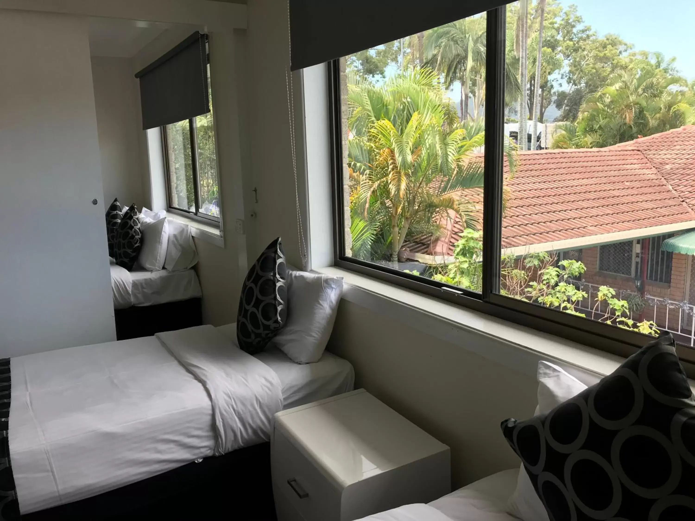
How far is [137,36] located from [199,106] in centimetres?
158

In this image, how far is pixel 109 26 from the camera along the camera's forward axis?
4184 millimetres

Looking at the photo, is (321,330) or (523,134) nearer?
(523,134)

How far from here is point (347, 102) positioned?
2623 mm

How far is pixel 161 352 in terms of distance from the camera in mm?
2480

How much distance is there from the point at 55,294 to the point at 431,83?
94.2 inches

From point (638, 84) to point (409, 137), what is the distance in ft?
3.10

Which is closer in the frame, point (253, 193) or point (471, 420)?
point (471, 420)

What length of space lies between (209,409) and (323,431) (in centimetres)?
43

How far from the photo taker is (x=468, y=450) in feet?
5.99

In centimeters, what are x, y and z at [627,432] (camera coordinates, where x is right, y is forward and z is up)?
(52, 103, -32)

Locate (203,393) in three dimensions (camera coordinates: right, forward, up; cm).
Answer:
(-52, 203, -48)

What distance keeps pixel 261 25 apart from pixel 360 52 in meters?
0.81

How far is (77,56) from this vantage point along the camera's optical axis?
10.0 feet

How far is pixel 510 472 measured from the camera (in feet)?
5.14

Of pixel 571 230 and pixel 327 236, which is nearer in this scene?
pixel 571 230

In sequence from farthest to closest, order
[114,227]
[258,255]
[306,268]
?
1. [114,227]
2. [258,255]
3. [306,268]

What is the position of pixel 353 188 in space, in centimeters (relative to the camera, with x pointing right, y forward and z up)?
(3, 264, 34)

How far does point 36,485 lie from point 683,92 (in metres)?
2.05

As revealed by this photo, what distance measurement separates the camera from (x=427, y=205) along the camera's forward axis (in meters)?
2.16

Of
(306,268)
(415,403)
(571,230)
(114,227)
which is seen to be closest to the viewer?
(571,230)

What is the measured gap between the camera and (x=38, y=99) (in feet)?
9.78

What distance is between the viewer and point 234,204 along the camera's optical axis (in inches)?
132
